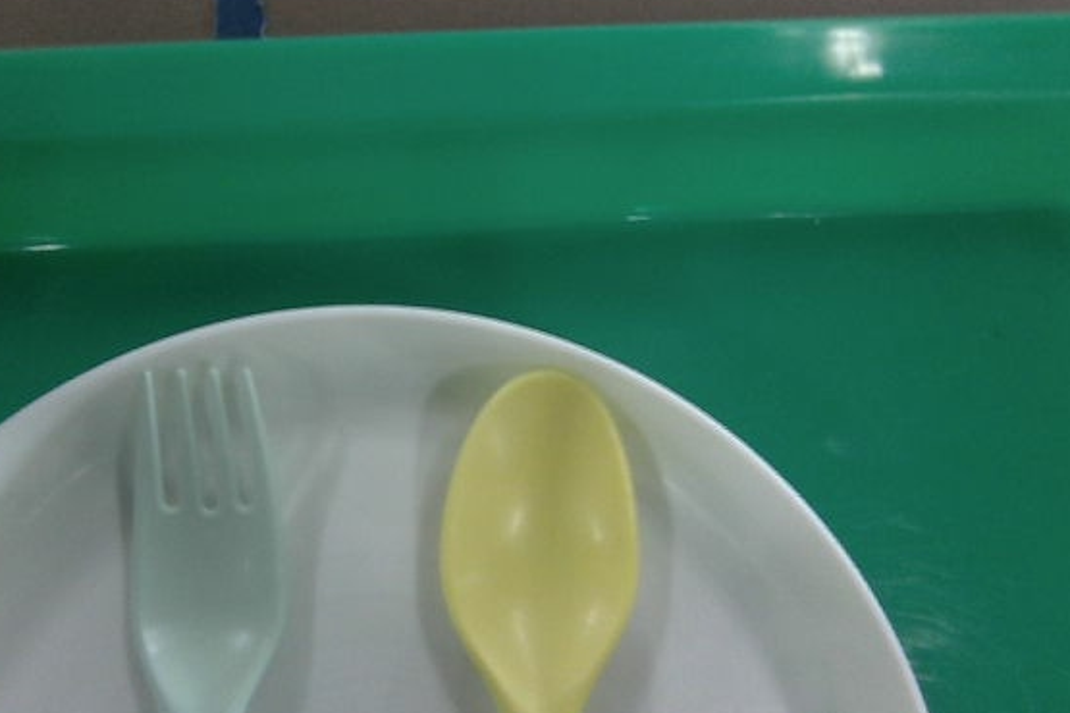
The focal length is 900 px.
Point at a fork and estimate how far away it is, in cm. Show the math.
Pixel: (207, 592)
Opposite edges: (130, 600), (284, 600)
Size in pixels = 284 − 130 = 154 px
Real size ≈ 2.5 cm
Depth = focal length × real size ÷ size in pixels = 900 × 2.5 ÷ 154 = 14.6 cm
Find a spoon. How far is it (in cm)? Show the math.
Pixel: (540, 521)
Opposite edges: (448, 602), (633, 602)
Size in pixels = 633 − 448 = 185 px
Real size ≈ 3.1 cm
Depth = focal length × real size ÷ size in pixels = 900 × 3.1 ÷ 185 = 15.1 cm
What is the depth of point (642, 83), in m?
0.14
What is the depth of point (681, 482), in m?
0.16
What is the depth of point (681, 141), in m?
0.14
